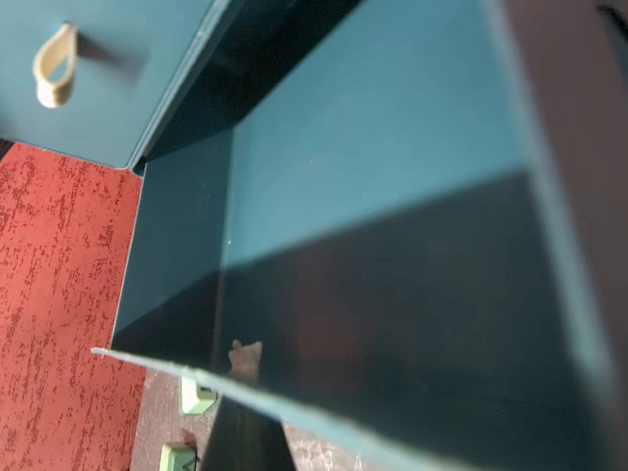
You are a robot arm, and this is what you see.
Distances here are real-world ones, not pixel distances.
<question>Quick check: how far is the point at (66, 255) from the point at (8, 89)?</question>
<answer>around 57.4 cm</answer>
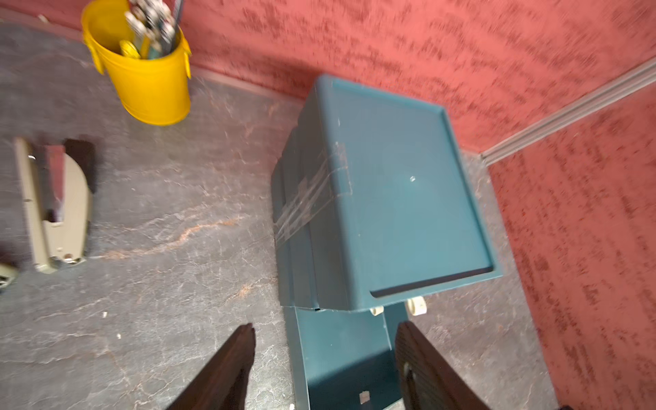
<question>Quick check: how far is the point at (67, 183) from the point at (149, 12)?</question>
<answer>around 21.0 cm</answer>
